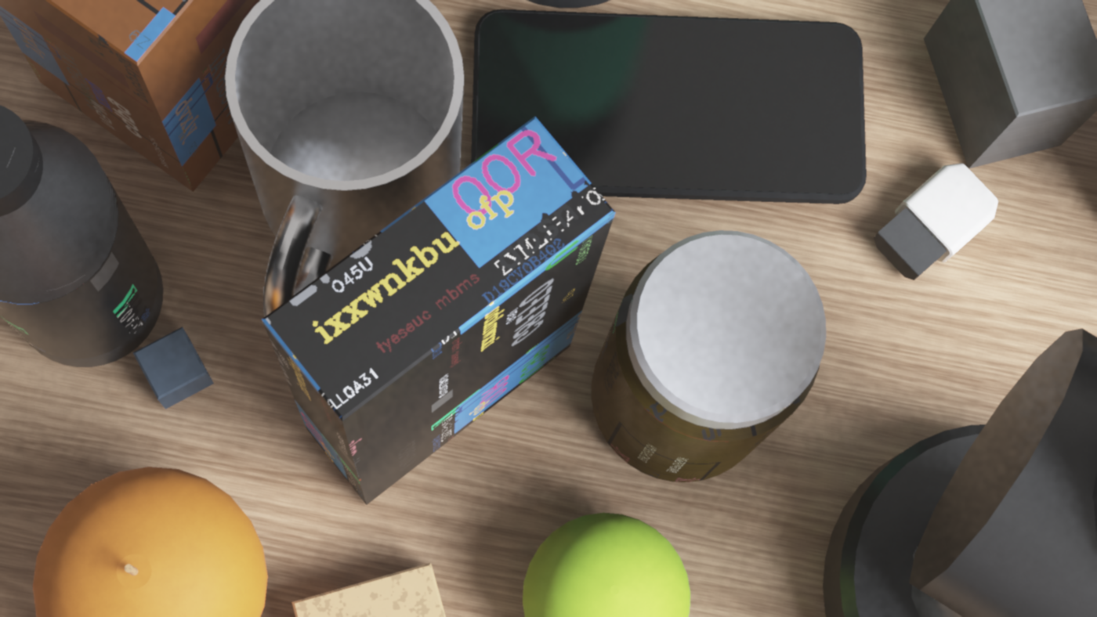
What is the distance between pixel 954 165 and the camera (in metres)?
0.65

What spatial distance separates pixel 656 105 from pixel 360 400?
239mm

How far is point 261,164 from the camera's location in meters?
0.55

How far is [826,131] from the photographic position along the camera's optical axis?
660mm

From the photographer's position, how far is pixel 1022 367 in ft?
2.14

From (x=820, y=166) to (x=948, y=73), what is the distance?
62mm

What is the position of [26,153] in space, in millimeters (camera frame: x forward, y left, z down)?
(483, 144, -43)

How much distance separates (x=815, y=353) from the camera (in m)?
0.53

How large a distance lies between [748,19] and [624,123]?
0.215 ft

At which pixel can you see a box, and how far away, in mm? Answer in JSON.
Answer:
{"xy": [443, 309], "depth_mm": 468}

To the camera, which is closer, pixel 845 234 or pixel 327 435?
pixel 327 435

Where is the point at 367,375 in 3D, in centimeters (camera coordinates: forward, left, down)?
(46.2, 4.8, 1.8)

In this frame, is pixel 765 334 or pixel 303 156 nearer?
pixel 765 334

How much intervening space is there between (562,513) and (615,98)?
0.515 ft

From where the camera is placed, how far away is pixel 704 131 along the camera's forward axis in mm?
657

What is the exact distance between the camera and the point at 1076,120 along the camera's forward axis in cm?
64.0

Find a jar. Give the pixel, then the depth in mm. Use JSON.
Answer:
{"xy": [707, 355], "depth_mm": 527}

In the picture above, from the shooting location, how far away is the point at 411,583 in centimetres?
59.4

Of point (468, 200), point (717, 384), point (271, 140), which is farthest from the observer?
point (271, 140)
